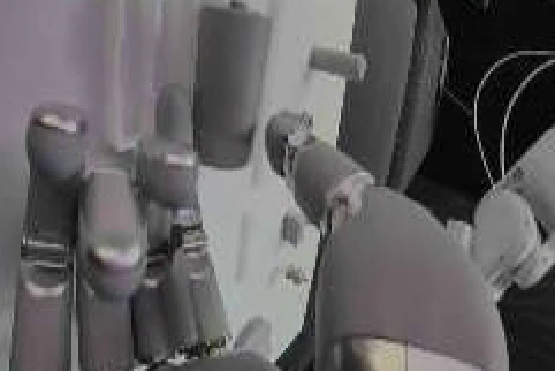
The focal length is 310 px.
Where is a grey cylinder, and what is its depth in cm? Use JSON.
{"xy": [233, 51], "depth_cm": 13.4}
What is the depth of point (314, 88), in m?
0.258
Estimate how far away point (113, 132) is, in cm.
12.7
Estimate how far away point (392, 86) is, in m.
0.531
